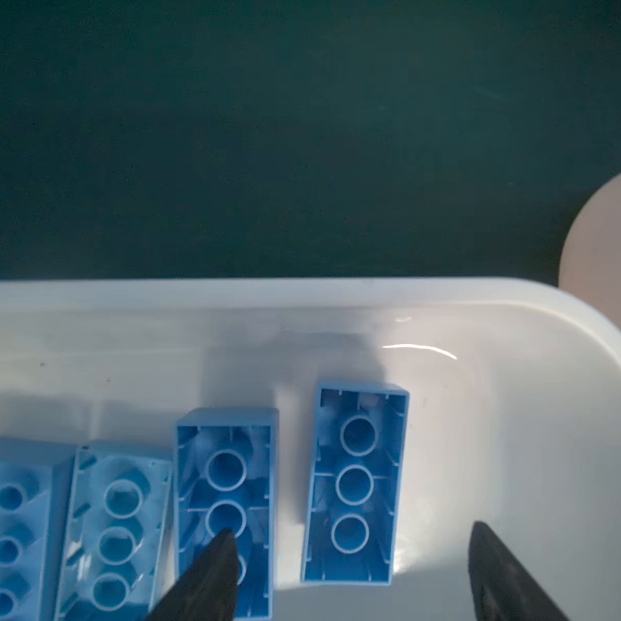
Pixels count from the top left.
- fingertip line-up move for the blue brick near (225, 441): left: 4cm; up: 0cm
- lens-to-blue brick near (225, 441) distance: 12cm
